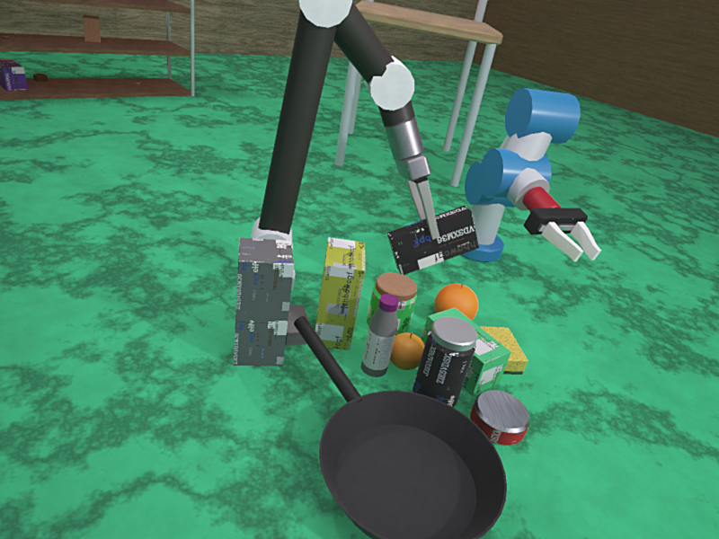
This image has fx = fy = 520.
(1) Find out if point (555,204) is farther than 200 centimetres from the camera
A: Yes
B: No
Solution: B: No
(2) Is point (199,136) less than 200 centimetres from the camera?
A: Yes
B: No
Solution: A: Yes
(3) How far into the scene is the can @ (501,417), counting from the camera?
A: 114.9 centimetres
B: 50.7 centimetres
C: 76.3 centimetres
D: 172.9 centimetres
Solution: C: 76.3 centimetres
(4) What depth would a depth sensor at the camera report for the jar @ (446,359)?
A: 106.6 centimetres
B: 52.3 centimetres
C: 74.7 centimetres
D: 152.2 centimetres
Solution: C: 74.7 centimetres
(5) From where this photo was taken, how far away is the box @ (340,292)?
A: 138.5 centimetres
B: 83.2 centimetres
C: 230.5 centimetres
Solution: B: 83.2 centimetres
